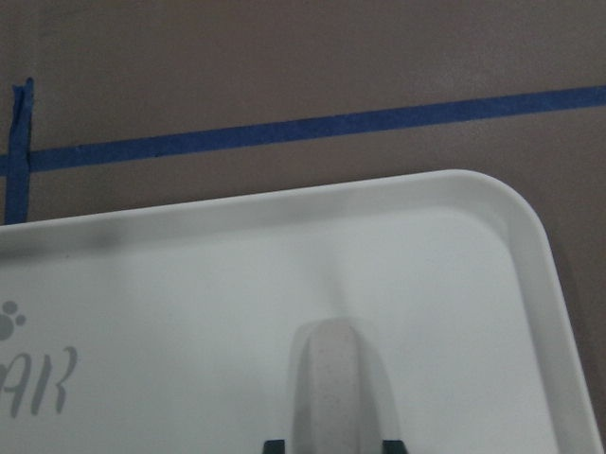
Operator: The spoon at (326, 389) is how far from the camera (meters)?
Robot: The spoon at (326, 389) sits about 0.166 meters away.
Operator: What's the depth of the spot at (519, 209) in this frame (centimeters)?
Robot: It's roughly 17.6 centimeters from the lens.
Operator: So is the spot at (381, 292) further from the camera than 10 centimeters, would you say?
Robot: yes
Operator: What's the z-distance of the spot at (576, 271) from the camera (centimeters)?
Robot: 18.0 centimeters.
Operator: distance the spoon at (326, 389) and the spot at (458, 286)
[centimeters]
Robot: Around 6.6 centimeters.
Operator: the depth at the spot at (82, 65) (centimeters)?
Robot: It's roughly 20.7 centimeters from the lens.
